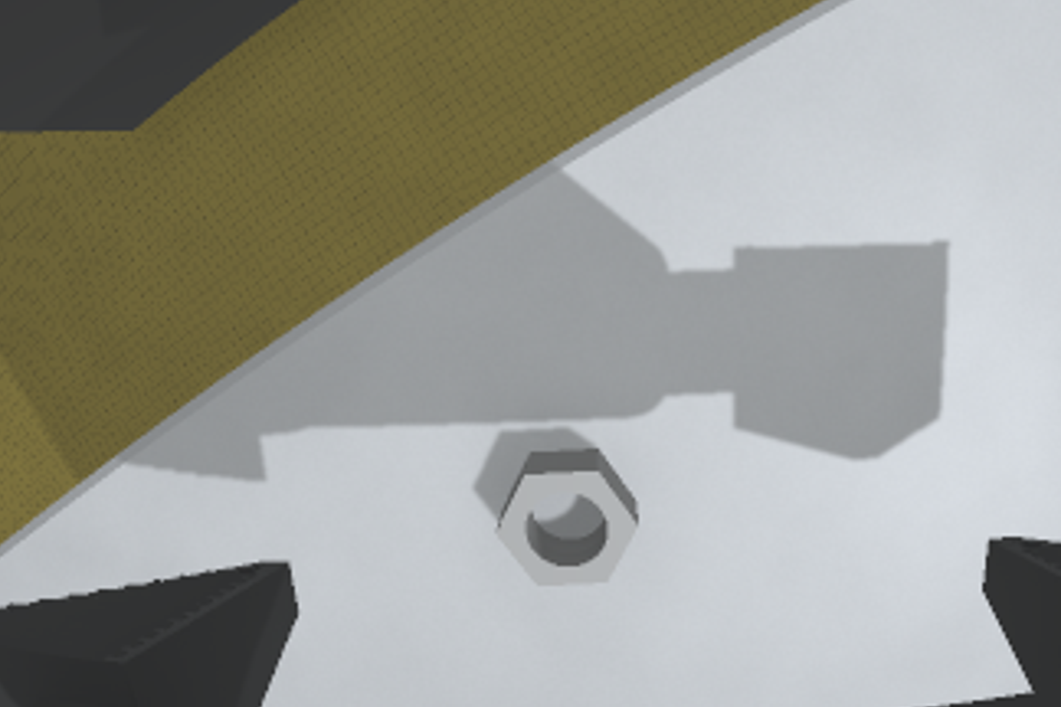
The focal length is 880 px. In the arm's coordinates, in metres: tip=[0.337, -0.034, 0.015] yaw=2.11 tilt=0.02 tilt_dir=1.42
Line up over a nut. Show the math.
Nut: at (558, 551)
Going straight down, the gripper lands at: (634, 506)
Offset right in the picture ≈ -0.013 m
Offset up in the picture ≈ -0.005 m
Picture right, in the arm's axes = (cos(yaw), sin(yaw)) = (cos(2.11), sin(2.11)) = (-0.513, 0.858)
Picture up, in the arm's axes = (-sin(yaw), cos(yaw)) = (-0.858, -0.513)
Move = offset right × picture right + offset up × picture up = -0.013 × (-0.513, 0.858) + (-0.005) × (-0.858, -0.513) = (0.011, -0.009) m
Target = tip + move = (0.337, -0.034) + (0.011, -0.009) = (0.348, -0.043) m
Length of the move = √(0.011² + (-0.009)²) = 0.014 m
Lined up before moving (within 0.02 m)? 0.014 < 0.02, so yes
